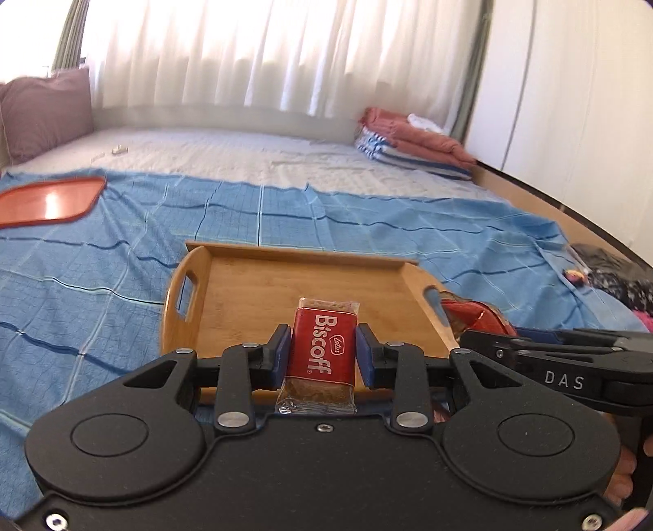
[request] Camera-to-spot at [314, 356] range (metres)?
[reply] 0.135 metres
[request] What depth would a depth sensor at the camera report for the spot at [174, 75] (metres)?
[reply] 1.235 metres
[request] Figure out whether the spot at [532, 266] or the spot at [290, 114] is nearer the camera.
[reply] The spot at [532, 266]
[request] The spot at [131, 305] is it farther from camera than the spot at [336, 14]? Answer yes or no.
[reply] No
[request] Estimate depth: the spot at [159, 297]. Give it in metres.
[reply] 0.327 metres
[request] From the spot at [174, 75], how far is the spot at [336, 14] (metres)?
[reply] 0.901 metres
